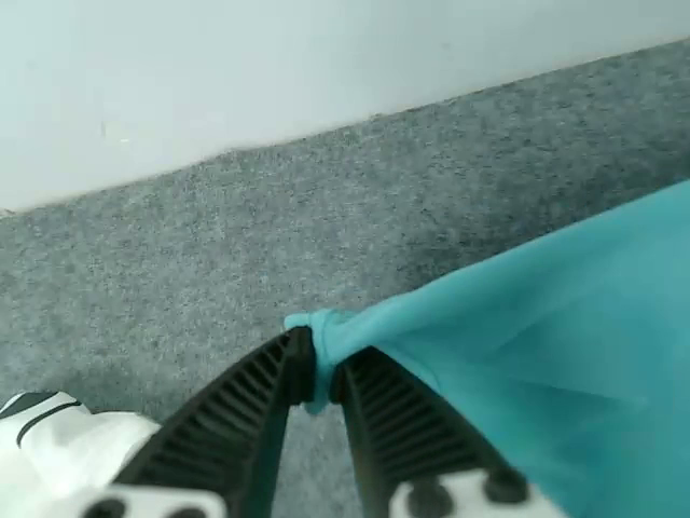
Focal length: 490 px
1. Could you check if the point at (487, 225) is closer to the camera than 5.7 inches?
No
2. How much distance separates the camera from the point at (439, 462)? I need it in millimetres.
84 millimetres
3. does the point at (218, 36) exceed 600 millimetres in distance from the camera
No
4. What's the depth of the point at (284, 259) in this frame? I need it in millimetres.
318 millimetres
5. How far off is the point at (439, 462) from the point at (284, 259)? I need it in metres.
0.243 metres
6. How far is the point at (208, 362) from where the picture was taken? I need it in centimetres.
30.0 centimetres
